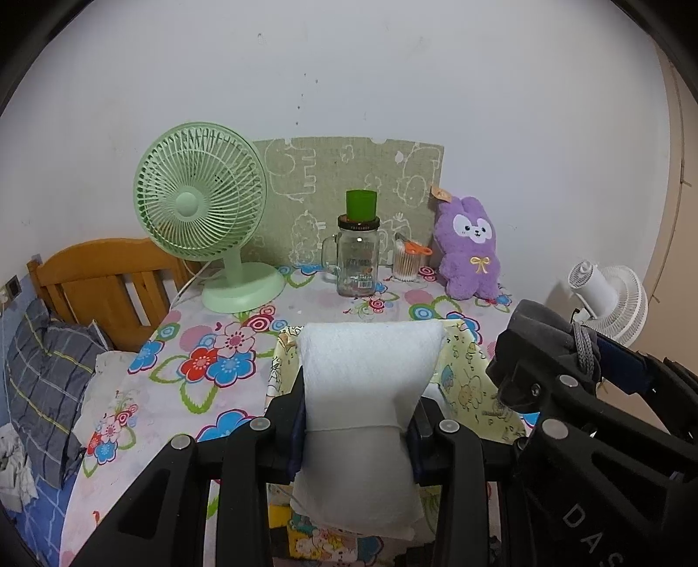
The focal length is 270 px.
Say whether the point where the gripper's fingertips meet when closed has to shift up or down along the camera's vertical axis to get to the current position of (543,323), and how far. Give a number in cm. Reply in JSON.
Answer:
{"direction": "up", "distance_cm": 2.6}

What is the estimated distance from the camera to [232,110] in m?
0.397

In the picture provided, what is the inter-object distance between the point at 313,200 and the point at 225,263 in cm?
22.1

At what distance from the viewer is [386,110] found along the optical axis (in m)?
0.424

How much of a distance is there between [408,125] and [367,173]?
0.448 ft

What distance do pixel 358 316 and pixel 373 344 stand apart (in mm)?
348

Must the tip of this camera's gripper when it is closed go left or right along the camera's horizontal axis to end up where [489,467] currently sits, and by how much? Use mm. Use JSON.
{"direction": "right", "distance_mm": 40}

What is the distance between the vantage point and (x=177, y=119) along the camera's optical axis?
0.384 meters

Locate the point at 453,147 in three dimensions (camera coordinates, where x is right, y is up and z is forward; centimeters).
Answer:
(21.3, 33.2, 46.7)

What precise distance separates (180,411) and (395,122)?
1.983ft

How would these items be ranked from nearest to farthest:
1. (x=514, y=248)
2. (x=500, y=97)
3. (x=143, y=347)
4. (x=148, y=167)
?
1. (x=148, y=167)
2. (x=143, y=347)
3. (x=500, y=97)
4. (x=514, y=248)

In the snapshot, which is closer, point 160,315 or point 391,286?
point 391,286

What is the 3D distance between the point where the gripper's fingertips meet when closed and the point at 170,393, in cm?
29.9

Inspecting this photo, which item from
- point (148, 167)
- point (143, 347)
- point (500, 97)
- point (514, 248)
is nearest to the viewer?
point (148, 167)

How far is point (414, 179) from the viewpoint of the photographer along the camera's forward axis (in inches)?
20.00

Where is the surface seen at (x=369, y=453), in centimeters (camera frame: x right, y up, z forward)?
(0.6, -4.7, 7.6)

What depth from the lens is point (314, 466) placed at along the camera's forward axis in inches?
3.05

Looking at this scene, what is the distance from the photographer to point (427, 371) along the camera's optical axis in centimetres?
9.1

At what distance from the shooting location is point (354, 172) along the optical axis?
1.631 ft

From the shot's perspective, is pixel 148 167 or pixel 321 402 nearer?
pixel 321 402

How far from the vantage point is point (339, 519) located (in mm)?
68

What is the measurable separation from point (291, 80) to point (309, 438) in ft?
1.887

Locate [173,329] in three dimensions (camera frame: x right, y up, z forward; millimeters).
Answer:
(-312, -43, 393)

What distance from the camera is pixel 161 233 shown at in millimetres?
314

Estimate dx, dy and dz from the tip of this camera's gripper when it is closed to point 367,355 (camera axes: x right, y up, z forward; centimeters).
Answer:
(0.6, 1.7, -3.7)

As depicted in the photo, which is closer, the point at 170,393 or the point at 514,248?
the point at 170,393

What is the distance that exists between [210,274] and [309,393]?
0.567 metres
